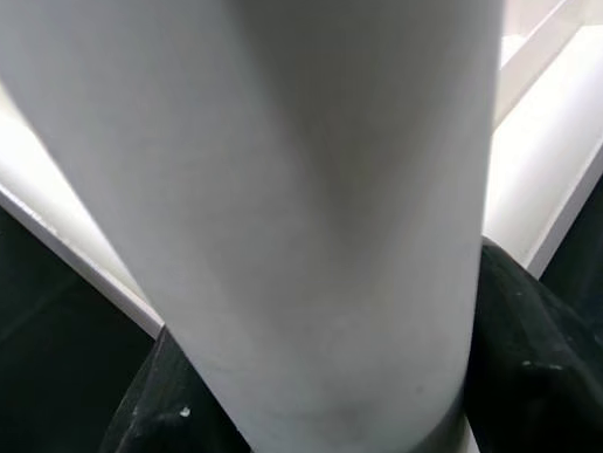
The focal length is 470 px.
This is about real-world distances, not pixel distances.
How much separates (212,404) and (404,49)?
0.154 ft

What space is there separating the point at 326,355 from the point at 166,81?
34 millimetres

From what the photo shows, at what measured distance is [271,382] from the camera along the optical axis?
0.055 metres

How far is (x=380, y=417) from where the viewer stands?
0.057 m

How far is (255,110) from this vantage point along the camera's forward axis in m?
0.046

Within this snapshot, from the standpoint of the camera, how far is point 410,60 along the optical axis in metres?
0.046

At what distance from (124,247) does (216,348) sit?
1.7cm

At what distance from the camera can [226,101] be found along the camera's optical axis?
0.148 feet

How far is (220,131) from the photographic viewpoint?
47 mm

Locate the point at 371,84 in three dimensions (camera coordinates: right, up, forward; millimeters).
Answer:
(7, 14, 47)

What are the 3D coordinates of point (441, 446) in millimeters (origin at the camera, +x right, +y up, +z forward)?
(19, -31, 66)

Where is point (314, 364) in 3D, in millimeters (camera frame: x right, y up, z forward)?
(2, -16, 54)

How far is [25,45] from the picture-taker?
0.145 feet

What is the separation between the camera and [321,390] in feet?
0.178

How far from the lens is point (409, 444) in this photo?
0.201ft
